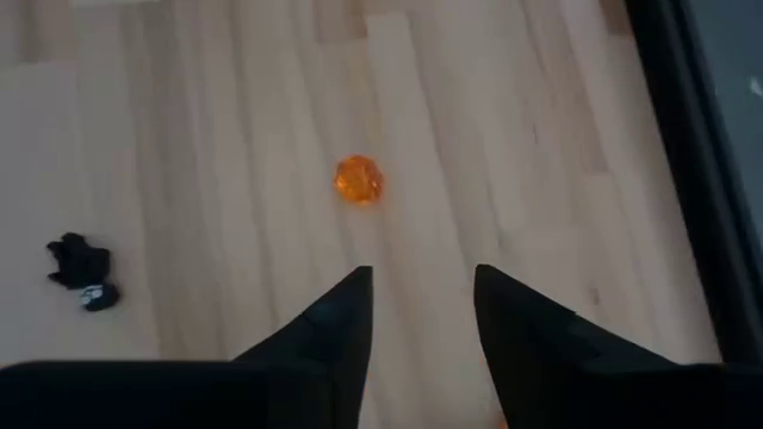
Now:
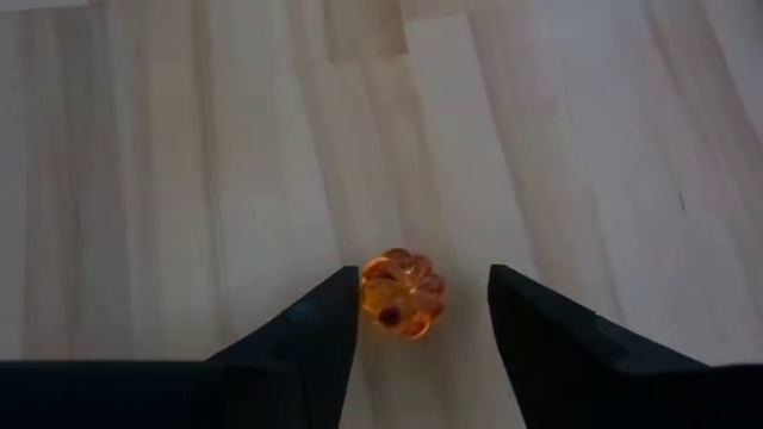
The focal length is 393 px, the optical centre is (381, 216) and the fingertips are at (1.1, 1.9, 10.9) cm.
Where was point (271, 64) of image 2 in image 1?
[279, 44]
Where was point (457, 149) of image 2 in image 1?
[397, 101]
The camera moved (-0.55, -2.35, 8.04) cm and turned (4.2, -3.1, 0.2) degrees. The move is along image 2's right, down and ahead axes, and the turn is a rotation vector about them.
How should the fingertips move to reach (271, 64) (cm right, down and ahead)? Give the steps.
Same point in image 1: (279, 44)
Lens distortion: small
Corrected for the turn = (279, 44) rotated by (-4.2, 3.1, -0.2) degrees = (303, 79)
Shift in x = 303 - 271 = 32 px
Pixels from centre = 303 - 381 = -78 px
Depth = (focal length * move right - pixels from centre * move ahead) / shift = (393 * (-0.55) - (-78) * 8.04) / 32 = (-216.15 - (-627.12)) / 32 = 410.97 / 32 = 12.8 cm
Right of the camera = (x - centre x) * depth / focal length = (271 - 381) * 12.8 / 393 = -3.6 cm
Down from the camera = (y - centre y) * depth / focal length = (64 - 216) * 12.8 / 393 = -5.0 cm
From the fingertips = (right, down, depth) - fingertips = (-3.6, -5.0, 12.8) - (1.1, 1.9, 10.9) = (-4.7, -6.9, 1.9) cm
Between the fingers? no
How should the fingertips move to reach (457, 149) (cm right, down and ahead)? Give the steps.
Same point in image 1: (397, 101)
Lens distortion: small
Corrected for the turn = (397, 101) rotated by (-4.2, 3.1, -0.2) degrees = (418, 131)
Shift in x = 418 - 457 = -39 px
Pixels from centre = 418 - 381 = 37 px
Depth = (focal length * move right - pixels from centre * move ahead) / shift = (393 * (-0.55) - 37 * 8.04) / (-39) = (-216.15 - 297.48) / (-39) = -513.63 / (-39) = 13.2 cm
Right of the camera = (x - centre x) * depth / focal length = (457 - 381) * 13.2 / 393 = 2.6 cm
Down from the camera = (y - centre y) * depth / focal length = (149 - 216) * 13.2 / 393 = -2.3 cm
From the fingertips = (right, down, depth) - fingertips = (2.6, -2.3, 13.2) - (1.1, 1.9, 10.9) = (1.5, -4.2, 2.3) cm
Between the fingers? no
